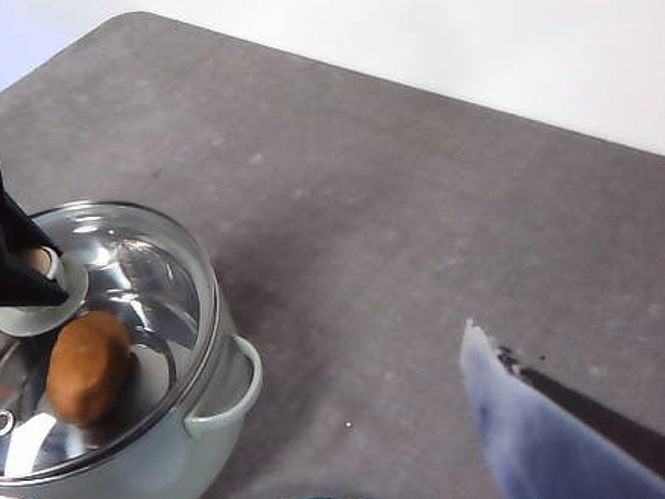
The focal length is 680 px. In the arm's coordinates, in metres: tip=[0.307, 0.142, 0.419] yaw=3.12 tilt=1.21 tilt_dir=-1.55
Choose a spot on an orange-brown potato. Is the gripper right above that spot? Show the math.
Orange-brown potato: pixel (91, 367)
Where the gripper would land: below the picture
Gap right in the picture ≈ -0.136 m
Gap up in the picture ≈ 0.224 m
Picture right, in the arm's axes = (cos(yaw), sin(yaw)) = (cos(3.12), sin(3.12)) = (-1.000, 0.022)
Picture up, in the arm's axes = (-sin(yaw), cos(yaw)) = (-0.022, -1.000)
Move = gap right × picture right + gap up × picture up = -0.136 × (-1.000, 0.022) + 0.224 × (-0.022, -1.000) = (0.131, -0.227) m
Goal = tip + move = (0.307, 0.142) + (0.131, -0.227) = (0.438, -0.085) m
Distance to move = √(0.131² + (-0.227)²) = 0.262 m
Lined up (within 0.02 m)? 0.262 ≥ 0.02, so no
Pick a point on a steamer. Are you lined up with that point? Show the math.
Steamer: pixel (167, 463)
Where the gripper would land: below the picture
Gap right in the picture ≈ -0.074 m
Gap up in the picture ≈ 0.149 m
Picture right, in the arm's axes = (cos(yaw), sin(yaw)) = (cos(3.12), sin(3.12)) = (-1.000, 0.022)
Picture up, in the arm's axes = (-sin(yaw), cos(yaw)) = (-0.022, -1.000)
Move = gap right × picture right + gap up × picture up = -0.074 × (-1.000, 0.022) + 0.149 × (-0.022, -1.000) = (0.071, -0.151) m
Goal = tip + move = (0.307, 0.142) + (0.071, -0.151) = (0.378, -0.009) m
Distance to move = √(0.071² + (-0.151)²) = 0.167 m
Lined up (within 0.02 m)? 0.167 ≥ 0.02, so no
